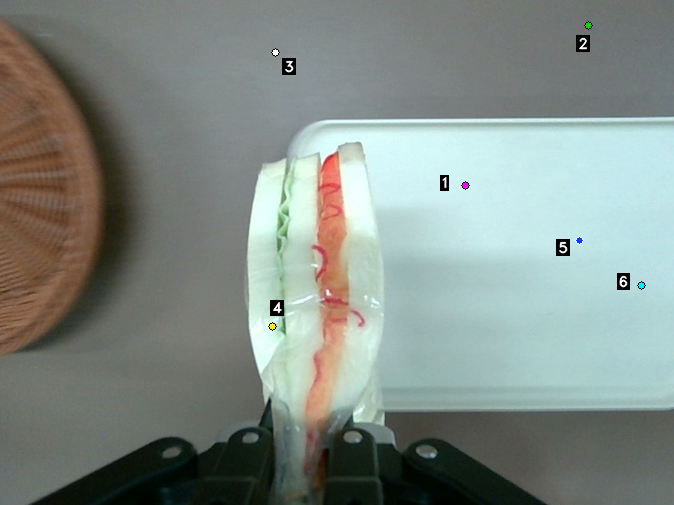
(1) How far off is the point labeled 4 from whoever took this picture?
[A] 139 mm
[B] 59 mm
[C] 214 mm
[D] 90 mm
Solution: A
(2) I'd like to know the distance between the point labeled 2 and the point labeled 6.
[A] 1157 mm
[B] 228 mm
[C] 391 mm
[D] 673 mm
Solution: B
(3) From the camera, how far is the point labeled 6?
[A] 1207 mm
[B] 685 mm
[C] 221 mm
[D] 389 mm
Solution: D
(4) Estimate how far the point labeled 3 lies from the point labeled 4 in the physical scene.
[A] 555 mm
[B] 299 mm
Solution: B
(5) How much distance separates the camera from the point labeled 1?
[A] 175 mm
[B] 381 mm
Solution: B
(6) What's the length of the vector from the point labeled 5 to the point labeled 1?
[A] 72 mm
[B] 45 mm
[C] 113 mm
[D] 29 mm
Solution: C
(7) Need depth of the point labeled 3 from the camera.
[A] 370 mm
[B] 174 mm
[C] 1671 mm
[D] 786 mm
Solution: A
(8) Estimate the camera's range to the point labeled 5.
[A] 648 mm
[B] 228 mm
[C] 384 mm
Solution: C
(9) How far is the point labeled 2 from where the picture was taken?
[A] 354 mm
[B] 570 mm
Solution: A
